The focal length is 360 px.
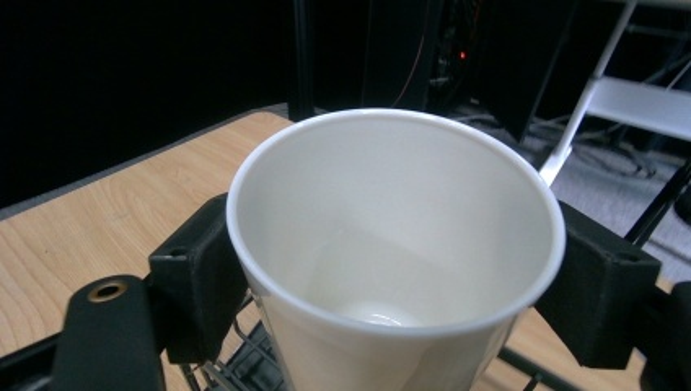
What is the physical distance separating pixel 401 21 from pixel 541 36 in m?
0.52

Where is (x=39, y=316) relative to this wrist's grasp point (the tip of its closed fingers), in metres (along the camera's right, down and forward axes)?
(-0.249, 0.089, 0.164)

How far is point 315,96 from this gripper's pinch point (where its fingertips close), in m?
1.66

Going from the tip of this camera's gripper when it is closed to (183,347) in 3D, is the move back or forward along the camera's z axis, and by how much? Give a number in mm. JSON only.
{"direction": "back", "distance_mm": 42}

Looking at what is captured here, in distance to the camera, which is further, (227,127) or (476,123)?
(476,123)

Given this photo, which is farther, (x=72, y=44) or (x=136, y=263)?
(x=72, y=44)

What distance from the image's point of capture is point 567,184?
1.42 metres

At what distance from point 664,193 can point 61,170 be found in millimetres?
1362

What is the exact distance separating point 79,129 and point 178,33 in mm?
362

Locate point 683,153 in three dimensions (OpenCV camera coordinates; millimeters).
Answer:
(1482, -180, 1541)

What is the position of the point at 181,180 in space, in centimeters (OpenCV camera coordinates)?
(-19.5, -1.8, 42.1)

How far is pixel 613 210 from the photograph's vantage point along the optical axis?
4.263 ft

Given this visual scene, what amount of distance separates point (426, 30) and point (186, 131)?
2.890 ft

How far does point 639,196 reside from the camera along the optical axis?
1.37m

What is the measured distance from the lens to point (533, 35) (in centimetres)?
134.7

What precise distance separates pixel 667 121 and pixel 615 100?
0.574 ft

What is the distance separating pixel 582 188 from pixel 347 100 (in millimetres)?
1034

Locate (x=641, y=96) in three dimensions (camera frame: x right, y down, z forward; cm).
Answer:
(107.5, -35.6, 127.5)

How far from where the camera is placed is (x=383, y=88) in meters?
1.46

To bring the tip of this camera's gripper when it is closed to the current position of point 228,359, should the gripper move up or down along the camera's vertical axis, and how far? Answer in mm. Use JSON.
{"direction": "down", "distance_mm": 101}

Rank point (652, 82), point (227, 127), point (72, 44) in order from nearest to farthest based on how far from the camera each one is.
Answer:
point (227, 127)
point (72, 44)
point (652, 82)

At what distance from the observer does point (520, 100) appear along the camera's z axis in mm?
1452

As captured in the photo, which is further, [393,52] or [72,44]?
[393,52]

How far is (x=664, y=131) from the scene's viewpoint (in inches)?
49.50

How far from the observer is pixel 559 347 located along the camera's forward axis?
10.56 inches

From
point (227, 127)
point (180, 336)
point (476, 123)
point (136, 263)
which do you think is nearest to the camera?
point (180, 336)

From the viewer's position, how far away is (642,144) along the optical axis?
5.199 feet
